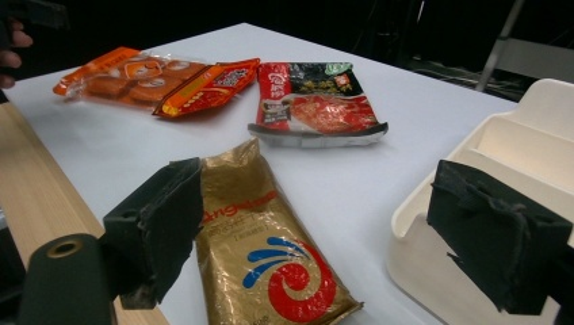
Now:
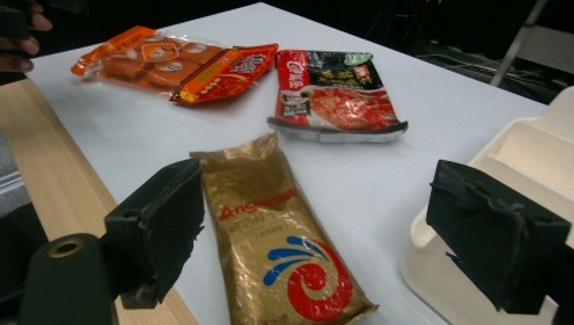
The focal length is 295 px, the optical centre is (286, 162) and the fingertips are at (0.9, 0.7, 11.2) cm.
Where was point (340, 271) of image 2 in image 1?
[323, 270]
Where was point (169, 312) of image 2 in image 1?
[143, 318]
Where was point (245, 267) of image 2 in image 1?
[224, 270]
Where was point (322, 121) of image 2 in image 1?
[303, 125]
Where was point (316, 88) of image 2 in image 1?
[296, 96]
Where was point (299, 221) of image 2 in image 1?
[280, 222]
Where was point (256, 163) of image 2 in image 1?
[237, 170]
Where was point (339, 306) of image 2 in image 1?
[322, 306]
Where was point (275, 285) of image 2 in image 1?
[255, 287]
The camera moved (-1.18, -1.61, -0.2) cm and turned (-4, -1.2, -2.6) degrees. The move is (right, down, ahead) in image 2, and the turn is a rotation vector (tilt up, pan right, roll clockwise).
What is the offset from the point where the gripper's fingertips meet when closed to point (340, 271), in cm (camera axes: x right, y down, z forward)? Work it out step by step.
In image 1: (323, 270)
Lens distortion: small
With the camera's turn undone = (323, 270) rotated by (4, 1.2, 2.6) degrees = (324, 249)
Disparity in y = 249 − 271 = -22 px
Pixels from centre = 249 − 162 = 87 px
Depth = (focal length × move down − pixels from centre × move ahead) ÷ disparity = (295 × (-1.61) − 87 × (-0.2)) ÷ (-22) = (-474.95 − (-17.4)) ÷ (-22) = -457.55 ÷ (-22) = 20.8 cm
Right of the camera = (x − centre x) × depth ÷ focal length = (340 − 286) × 20.8 ÷ 295 = 3.8 cm
Down from the camera = (y − centre y) × depth ÷ focal length = (271 − 162) × 20.8 ÷ 295 = 7.7 cm
From the fingertips = (right, down, depth) − fingertips = (3.8, 7.7, 20.8) − (0.9, 0.7, 11.2) = (2.9, 7.0, 9.6) cm
Between the fingers? no
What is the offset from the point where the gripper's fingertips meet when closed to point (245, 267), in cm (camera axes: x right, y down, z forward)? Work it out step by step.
In image 1: (224, 270)
Lens distortion: small
With the camera's turn undone = (224, 270) rotated by (4, 1.2, 2.6) degrees = (227, 244)
Disparity in y = 244 − 267 = -23 px
Pixels from centre = 244 − 162 = 82 px
Depth = (focal length × move down − pixels from centre × move ahead) ÷ disparity = (295 × (-1.61) − 82 × (-0.2)) ÷ (-23) = (-474.95 − (-16.4)) ÷ (-23) = -458.55 ÷ (-23) = 19.9 cm
Right of the camera = (x − centre x) × depth ÷ focal length = (245 − 286) × 19.9 ÷ 295 = -2.8 cm
Down from the camera = (y − centre y) × depth ÷ focal length = (267 − 162) × 19.9 ÷ 295 = 7.1 cm
From the fingertips = (right, down, depth) − fingertips = (-2.8, 7.1, 19.9) − (0.9, 0.7, 11.2) = (-3.7, 6.4, 8.7) cm
Between the fingers? no
